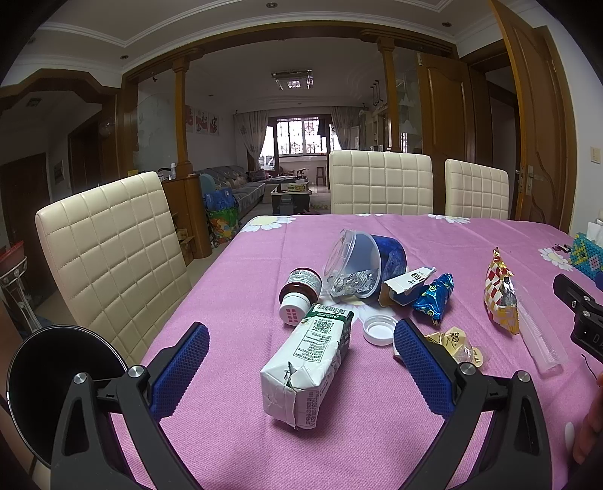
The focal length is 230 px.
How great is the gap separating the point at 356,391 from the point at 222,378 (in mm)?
122

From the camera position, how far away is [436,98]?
1.46 meters

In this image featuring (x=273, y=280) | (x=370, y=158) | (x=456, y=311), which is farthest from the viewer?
(x=370, y=158)

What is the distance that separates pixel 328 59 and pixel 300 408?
3960 mm

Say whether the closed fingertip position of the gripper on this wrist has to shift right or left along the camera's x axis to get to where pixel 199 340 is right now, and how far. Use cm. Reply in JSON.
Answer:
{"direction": "left", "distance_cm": 4.9}

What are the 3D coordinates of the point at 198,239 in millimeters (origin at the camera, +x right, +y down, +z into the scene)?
(-1064, -174, 2226)

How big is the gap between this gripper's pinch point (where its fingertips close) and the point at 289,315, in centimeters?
11.3

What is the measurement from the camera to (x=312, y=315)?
0.631 feet

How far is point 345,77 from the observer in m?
3.17

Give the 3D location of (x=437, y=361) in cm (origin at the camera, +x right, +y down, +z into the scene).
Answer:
(5.2, 4.0, 7.0)

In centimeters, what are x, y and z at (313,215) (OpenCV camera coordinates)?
(3.4, -12.0, 67.2)

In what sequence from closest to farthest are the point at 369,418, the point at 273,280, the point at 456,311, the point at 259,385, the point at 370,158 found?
the point at 369,418, the point at 259,385, the point at 456,311, the point at 273,280, the point at 370,158

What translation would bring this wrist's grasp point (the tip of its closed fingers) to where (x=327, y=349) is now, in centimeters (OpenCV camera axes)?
(1.8, 3.0, 2.0)

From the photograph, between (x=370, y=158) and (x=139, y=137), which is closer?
(x=370, y=158)

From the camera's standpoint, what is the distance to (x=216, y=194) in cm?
251.8

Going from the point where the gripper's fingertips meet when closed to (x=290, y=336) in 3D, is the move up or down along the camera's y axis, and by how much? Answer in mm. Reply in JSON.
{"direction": "down", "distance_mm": 25}

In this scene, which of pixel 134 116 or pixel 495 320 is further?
pixel 134 116

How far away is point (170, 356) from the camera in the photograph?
77 mm

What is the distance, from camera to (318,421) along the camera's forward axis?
0.477 ft

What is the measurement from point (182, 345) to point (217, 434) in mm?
111

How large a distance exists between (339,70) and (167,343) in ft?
13.98

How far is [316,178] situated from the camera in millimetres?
5186

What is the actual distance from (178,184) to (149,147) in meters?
0.86

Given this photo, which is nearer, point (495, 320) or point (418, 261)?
point (495, 320)

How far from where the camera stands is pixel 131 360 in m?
0.40

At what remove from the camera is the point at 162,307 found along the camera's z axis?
21.62 inches

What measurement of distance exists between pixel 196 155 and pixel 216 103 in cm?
148.8
